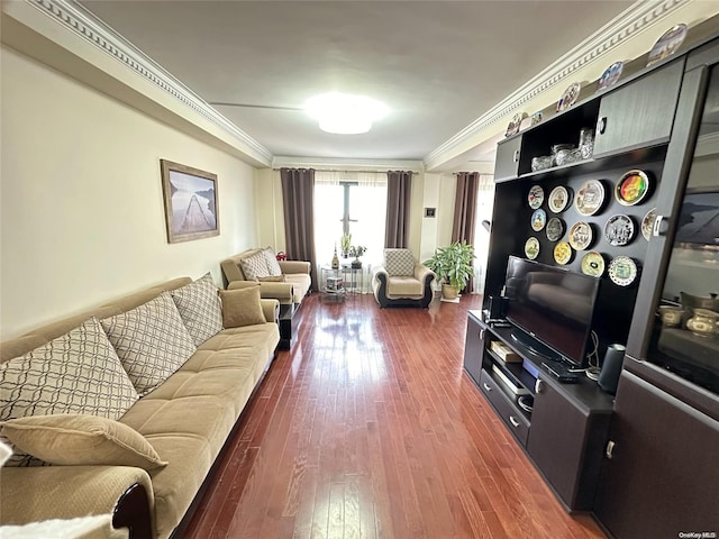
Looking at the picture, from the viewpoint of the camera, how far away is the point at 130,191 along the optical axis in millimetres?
2277

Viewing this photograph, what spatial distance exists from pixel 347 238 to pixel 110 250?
370cm

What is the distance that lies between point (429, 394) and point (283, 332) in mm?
1661

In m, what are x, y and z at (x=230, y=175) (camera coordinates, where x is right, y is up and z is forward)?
(-1.88, 1.37, 4.25)

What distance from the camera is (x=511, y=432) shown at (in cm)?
202

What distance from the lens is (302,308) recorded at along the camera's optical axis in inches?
188

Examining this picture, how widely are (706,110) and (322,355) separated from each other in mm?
3054

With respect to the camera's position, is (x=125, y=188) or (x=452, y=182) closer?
(x=125, y=188)

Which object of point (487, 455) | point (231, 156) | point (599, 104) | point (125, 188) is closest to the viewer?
point (599, 104)

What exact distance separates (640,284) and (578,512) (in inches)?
47.2

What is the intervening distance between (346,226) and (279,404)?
384 centimetres

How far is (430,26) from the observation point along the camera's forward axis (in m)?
1.53

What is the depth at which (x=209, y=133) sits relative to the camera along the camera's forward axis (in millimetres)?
2967

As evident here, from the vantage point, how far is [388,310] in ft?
15.6

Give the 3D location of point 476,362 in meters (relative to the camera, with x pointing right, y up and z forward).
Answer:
(1.04, -0.82, 2.59)

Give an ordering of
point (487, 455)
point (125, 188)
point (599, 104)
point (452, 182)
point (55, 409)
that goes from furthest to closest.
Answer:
point (452, 182) → point (125, 188) → point (487, 455) → point (599, 104) → point (55, 409)

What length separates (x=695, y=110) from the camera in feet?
3.53

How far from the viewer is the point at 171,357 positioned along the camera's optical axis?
193 centimetres

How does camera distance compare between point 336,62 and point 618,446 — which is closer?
point 618,446

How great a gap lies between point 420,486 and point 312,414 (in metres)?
0.91

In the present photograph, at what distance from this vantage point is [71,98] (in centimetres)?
176

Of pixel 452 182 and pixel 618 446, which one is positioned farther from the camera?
pixel 452 182

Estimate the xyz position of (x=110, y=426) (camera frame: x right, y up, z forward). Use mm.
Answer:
(-923, -581, 1082)
